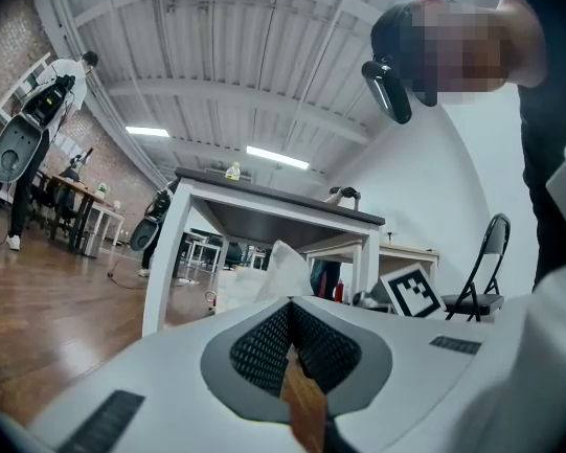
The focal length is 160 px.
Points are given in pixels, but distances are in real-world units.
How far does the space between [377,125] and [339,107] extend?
2.384ft

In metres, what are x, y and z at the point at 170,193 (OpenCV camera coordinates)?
(-1.540, -0.435, 1.872)

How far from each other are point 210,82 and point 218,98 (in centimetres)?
39.2

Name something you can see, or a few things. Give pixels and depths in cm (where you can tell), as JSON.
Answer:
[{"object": "white table", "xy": [272, 213], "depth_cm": 54.8}, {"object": "black folding chair", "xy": [489, 265]}, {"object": "cloth", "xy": [272, 274]}]

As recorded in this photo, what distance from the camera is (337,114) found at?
228.9cm

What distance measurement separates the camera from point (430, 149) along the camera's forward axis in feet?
4.21

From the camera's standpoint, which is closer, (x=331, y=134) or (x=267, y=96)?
(x=267, y=96)

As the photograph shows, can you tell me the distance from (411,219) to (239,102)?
3007 mm

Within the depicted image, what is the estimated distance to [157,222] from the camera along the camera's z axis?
1.79 m

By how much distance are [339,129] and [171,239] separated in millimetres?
2788

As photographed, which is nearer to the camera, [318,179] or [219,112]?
[219,112]

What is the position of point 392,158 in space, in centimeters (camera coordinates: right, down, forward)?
(163.0, -100.0, 191.1)

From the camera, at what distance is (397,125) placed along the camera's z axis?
178.6 centimetres

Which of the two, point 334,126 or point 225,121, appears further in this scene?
point 225,121

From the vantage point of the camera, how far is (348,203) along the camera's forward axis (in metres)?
2.98

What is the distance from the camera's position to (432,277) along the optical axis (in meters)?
1.10

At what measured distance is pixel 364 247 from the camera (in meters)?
0.62

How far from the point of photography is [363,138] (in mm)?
2329
